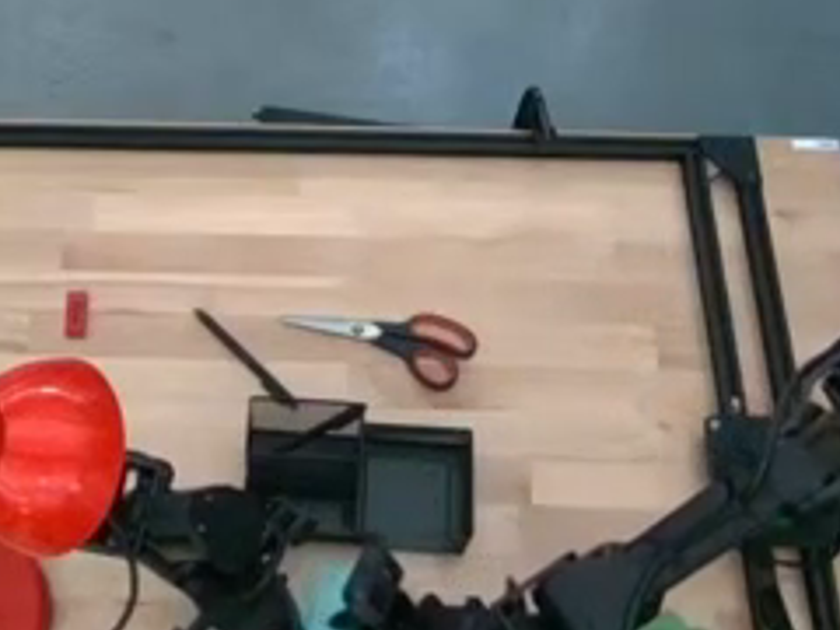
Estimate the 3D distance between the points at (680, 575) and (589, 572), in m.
0.06
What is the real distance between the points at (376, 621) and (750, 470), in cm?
31.0
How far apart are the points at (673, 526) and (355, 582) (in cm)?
24.8
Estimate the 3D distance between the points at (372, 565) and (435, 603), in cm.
7.6
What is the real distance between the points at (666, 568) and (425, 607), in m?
0.22
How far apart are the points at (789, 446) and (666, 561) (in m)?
0.12
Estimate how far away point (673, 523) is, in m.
0.72
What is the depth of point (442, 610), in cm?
88.3
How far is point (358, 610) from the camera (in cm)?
85.3
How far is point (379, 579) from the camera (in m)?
0.86
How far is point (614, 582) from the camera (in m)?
0.76
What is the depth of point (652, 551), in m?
0.74
